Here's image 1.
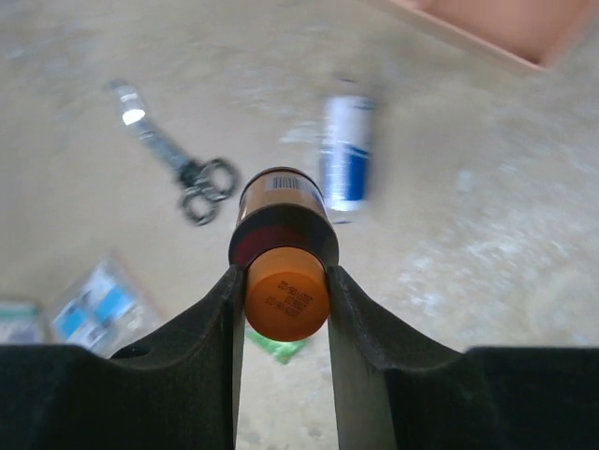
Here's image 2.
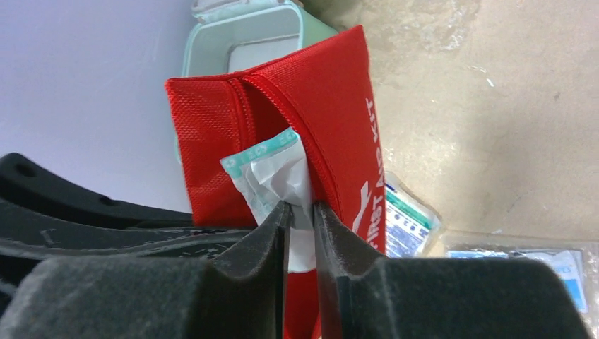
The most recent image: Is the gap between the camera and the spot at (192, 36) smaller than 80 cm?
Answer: Yes.
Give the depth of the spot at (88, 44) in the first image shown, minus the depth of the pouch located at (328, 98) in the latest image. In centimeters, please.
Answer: 20.3 cm.
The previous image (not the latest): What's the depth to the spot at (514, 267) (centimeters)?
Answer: 30.5 cm.
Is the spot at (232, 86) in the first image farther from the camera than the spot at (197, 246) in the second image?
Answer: Yes.
